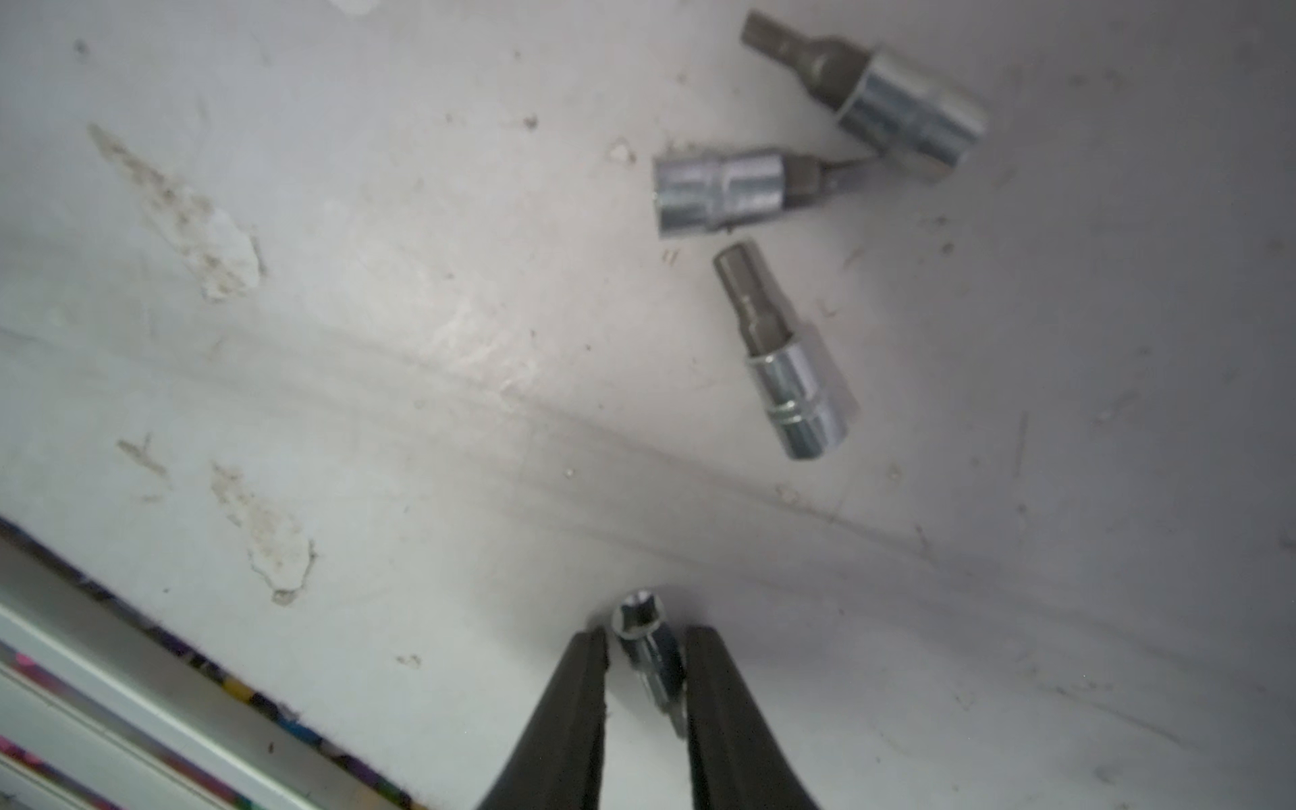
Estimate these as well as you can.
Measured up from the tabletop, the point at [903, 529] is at 0 inches.
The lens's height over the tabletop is 3 inches.
